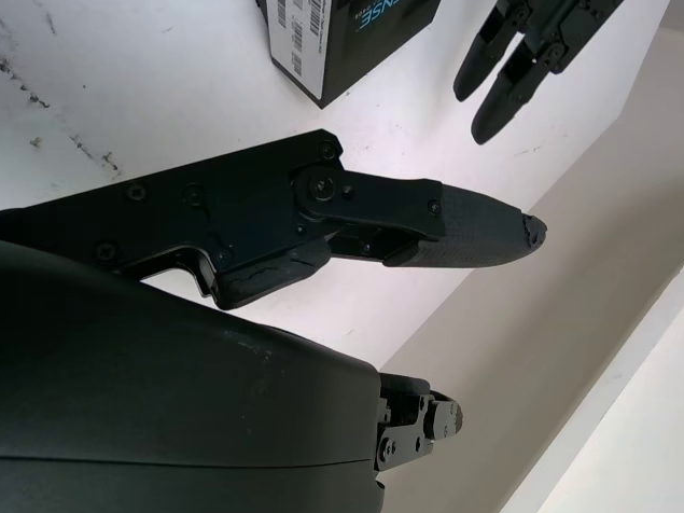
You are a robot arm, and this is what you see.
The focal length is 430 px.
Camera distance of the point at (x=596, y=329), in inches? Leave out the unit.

34.8

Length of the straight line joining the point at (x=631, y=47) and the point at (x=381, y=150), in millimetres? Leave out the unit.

682

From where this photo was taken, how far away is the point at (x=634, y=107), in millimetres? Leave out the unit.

1040

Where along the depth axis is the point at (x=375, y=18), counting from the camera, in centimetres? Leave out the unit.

21.5

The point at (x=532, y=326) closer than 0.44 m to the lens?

no

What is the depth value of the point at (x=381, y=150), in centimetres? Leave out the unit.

36.7

